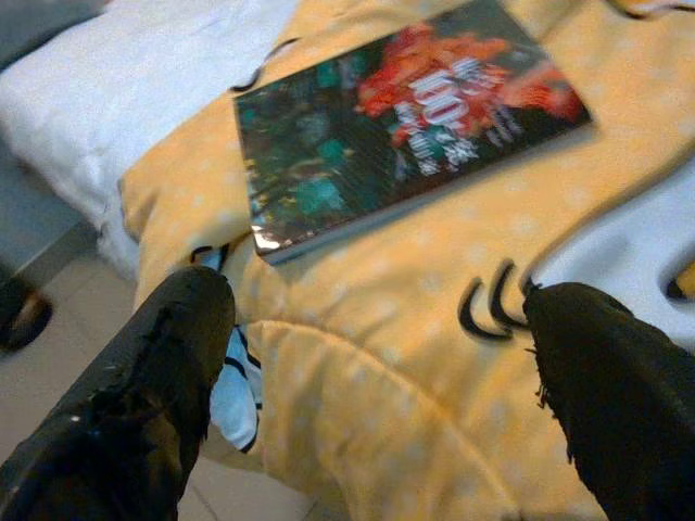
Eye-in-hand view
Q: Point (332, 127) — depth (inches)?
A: Somewhere near 11.3 in.
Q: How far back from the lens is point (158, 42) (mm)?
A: Approximately 739 mm.
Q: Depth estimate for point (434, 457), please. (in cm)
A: About 19.7 cm from the camera.
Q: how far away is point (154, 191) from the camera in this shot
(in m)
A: 0.377 m.
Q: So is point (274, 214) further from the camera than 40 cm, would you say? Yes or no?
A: no
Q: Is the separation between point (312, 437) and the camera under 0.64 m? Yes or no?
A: yes
